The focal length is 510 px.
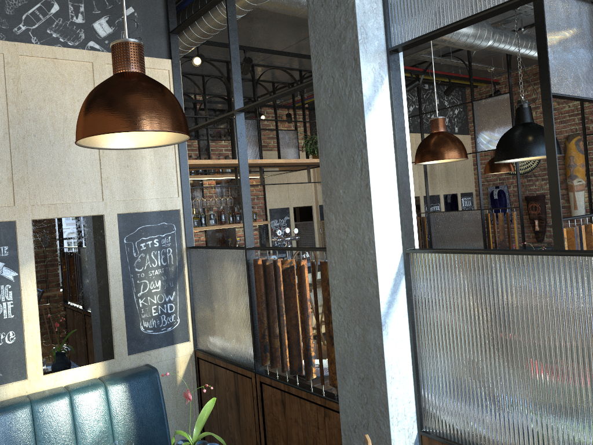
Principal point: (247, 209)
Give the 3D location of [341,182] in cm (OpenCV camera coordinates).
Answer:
(32, -9, 172)

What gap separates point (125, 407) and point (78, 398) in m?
0.23

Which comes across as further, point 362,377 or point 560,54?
point 560,54

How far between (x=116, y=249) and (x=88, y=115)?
1334 millimetres

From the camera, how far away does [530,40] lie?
4955 millimetres

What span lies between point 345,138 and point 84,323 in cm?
171

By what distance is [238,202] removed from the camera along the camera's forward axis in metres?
7.43

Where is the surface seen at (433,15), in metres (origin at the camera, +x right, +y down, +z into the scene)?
(0.56, -0.59, 1.55)

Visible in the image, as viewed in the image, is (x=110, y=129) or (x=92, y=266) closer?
(x=110, y=129)

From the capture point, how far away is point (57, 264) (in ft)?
8.45

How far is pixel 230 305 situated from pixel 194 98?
4.97 meters

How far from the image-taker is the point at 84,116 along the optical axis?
153 cm

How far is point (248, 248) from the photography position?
95.9 inches

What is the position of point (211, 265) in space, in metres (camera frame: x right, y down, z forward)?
(-0.20, 0.31, 2.77)

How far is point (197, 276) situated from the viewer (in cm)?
291

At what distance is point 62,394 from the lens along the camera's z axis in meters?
2.40

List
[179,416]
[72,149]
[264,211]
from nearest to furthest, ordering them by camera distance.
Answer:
1. [72,149]
2. [179,416]
3. [264,211]

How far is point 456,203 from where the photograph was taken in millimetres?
7579

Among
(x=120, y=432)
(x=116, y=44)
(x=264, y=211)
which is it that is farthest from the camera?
(x=264, y=211)

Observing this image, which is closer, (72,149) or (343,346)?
(343,346)

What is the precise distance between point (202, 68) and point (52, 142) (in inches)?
143

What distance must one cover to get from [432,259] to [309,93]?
20.9 feet

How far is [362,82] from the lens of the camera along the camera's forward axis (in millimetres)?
1616
